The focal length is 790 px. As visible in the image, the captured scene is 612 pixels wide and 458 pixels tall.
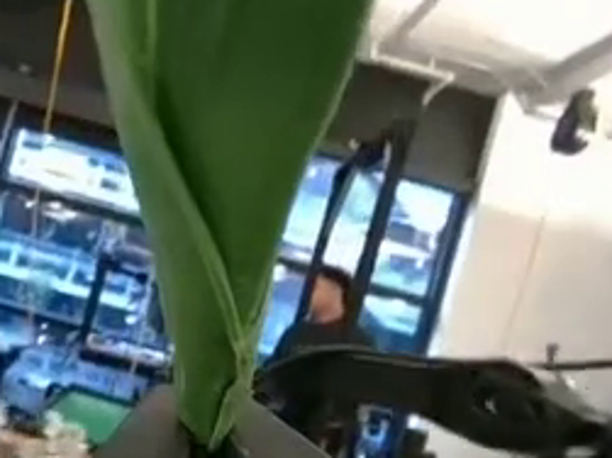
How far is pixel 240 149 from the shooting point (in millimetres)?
81

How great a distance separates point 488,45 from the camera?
5.112 m

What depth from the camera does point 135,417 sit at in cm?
9.2

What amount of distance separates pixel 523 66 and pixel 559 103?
31.2 cm

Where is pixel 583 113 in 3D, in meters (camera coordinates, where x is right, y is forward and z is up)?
(1.581, 5.200, 0.667)

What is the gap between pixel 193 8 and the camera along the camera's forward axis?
0.077m

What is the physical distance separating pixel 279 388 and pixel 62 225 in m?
4.144

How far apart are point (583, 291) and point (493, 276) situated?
19.33 inches

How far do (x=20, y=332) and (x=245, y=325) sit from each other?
4.513 m

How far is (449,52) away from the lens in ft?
17.442

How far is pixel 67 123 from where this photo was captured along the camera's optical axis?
4.730 m

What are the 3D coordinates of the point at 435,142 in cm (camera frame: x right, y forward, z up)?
(79.9, 555.2, 55.5)

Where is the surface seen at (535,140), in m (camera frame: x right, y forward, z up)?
(1.353, 5.340, 0.532)

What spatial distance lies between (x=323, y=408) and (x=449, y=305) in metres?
4.599

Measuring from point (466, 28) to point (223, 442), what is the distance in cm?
506.8

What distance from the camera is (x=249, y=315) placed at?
0.087m

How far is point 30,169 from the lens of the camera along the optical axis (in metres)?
4.612

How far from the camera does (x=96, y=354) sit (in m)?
3.186
